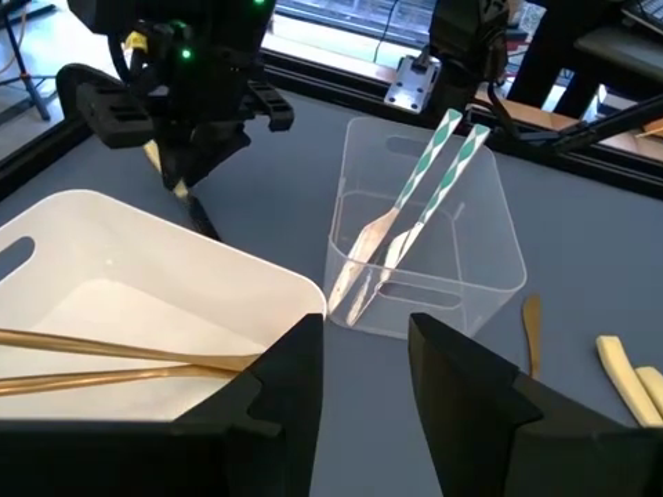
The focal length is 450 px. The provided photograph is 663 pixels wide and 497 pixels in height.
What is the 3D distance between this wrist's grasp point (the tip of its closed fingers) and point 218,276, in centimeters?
19.9

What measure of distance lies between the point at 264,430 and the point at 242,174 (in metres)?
0.43

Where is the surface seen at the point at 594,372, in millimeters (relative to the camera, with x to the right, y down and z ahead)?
(211, 99, 360)

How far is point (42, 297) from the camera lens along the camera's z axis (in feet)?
0.97

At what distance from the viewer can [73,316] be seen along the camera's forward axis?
1.014ft

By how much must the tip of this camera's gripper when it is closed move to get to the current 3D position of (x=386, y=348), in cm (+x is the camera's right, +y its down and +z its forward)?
(3.3, 5.6, 23.2)

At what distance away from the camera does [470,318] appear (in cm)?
32.2

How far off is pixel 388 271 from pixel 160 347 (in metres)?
0.17

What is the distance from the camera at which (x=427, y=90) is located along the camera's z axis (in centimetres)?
63.4

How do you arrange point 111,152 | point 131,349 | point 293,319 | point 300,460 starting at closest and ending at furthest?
point 300,460
point 131,349
point 293,319
point 111,152

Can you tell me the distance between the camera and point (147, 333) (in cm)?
31.0

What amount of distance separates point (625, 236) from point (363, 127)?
1.054 feet

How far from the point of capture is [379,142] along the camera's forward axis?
0.44 metres

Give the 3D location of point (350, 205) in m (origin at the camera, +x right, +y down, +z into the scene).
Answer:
(0.018, -0.044, 0.454)

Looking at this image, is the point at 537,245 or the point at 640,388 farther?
the point at 537,245

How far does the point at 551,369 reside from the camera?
13.96 inches

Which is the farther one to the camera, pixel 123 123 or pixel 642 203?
pixel 642 203

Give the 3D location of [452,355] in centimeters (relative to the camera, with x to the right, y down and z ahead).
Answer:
(2.2, 1.9, 8.1)

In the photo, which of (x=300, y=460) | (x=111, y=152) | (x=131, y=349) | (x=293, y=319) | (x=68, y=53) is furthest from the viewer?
(x=68, y=53)

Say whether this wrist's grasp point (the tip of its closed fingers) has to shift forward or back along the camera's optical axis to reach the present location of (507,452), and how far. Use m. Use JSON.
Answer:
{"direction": "back", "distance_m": 0.049}

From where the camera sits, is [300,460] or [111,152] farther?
[111,152]

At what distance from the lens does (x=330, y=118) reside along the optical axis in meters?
0.57

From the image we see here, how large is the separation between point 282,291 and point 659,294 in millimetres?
387

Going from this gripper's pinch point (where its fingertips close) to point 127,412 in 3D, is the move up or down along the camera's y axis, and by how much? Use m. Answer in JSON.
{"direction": "down", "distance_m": 0.081}

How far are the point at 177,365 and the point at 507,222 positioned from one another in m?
0.26

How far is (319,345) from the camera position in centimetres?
8.9

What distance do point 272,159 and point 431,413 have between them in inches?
16.86
